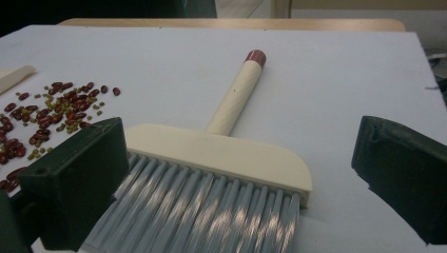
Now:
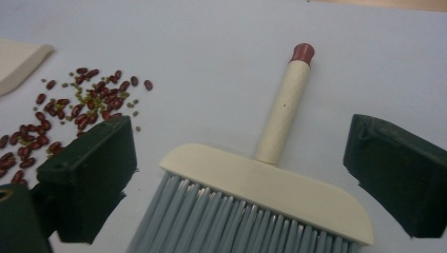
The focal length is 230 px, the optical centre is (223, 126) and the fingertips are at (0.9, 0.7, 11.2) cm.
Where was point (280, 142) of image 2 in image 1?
[229, 118]
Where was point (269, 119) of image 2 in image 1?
[221, 103]
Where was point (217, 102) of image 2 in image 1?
[178, 100]
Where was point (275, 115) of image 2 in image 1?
[226, 98]
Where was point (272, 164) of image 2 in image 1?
[221, 136]
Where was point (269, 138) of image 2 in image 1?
[219, 115]
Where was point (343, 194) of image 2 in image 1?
[284, 151]
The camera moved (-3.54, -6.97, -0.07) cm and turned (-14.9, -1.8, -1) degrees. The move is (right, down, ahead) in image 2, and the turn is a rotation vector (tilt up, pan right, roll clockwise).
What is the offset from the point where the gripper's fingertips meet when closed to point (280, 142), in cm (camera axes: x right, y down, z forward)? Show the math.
Match in image 1: (229, 118)
Lens distortion: small
With the camera's turn undone = (229, 118) rotated by (14.9, 1.8, 1) degrees = (237, 56)
Disparity in y = 56 - 142 = -86 px
Pixels from centre = 56 - 126 = -70 px
Depth = (focal length × move down - pixels from centre × move ahead) / disparity = (230 × (-6.97) - (-70) × (-0.07)) / (-86) = (-1603.1 - 4.9) / (-86) = -1608 / (-86) = 18.7 cm
Right of the camera = (x - centre x) × depth / focal length = (280 - 223) × 18.7 / 230 = 4.6 cm
Down from the camera = (y - centre y) × depth / focal length = (142 - 126) × 18.7 / 230 = 1.3 cm
From the fingertips = (right, down, depth) - fingertips = (4.6, 1.3, 18.7) - (0.9, 0.7, 11.2) = (3.7, 0.6, 7.5) cm
Between the fingers? no
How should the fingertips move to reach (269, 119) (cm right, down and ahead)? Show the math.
Match in image 1: (221, 103)
Lens distortion: small
With the camera's turn undone = (221, 103) rotated by (14.9, 1.8, 1) degrees = (229, 40)
Disparity in y = 40 - 119 = -79 px
Pixels from centre = 40 - 126 = -86 px
Depth = (focal length × move down - pixels from centre × move ahead) / disparity = (230 × (-6.97) - (-86) × (-0.07)) / (-79) = (-1603.1 - 6.02) / (-79) = -1609.12 / (-79) = 20.4 cm
Right of the camera = (x - centre x) × depth / focal length = (269 - 223) × 20.4 / 230 = 4.1 cm
Down from the camera = (y - centre y) × depth / focal length = (119 - 126) × 20.4 / 230 = -0.6 cm
From the fingertips = (right, down, depth) - fingertips = (4.1, -0.6, 20.4) - (0.9, 0.7, 11.2) = (3.2, -1.3, 9.2) cm
Between the fingers? no
